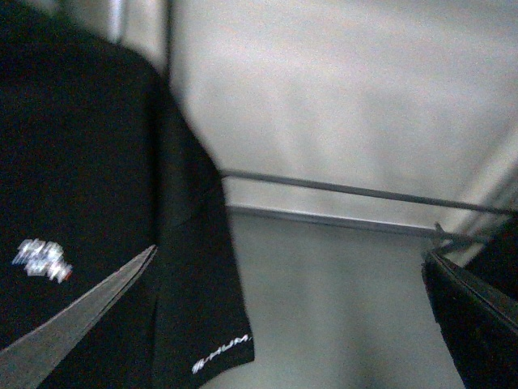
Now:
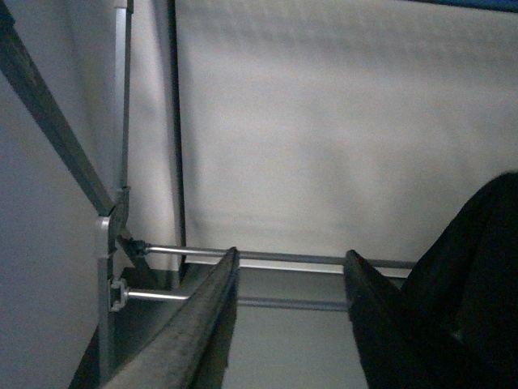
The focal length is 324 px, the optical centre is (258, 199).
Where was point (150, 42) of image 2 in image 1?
out of view
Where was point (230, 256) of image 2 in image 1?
on the gripper
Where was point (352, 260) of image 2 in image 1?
on the gripper
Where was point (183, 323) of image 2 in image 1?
on the gripper
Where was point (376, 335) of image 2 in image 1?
on the gripper
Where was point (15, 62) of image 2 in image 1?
out of view
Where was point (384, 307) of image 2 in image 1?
on the gripper
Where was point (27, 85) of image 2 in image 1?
out of view
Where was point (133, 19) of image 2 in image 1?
out of view
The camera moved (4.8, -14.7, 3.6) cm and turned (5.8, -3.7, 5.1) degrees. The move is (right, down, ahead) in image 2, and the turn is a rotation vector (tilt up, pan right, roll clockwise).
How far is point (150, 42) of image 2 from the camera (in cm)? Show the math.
Match in image 1: out of view, so can't triangulate
Depth ≈ 93.5 cm
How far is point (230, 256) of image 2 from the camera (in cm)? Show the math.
Match in image 1: it moves with the camera, so can't triangulate
Depth ≈ 9.3 cm
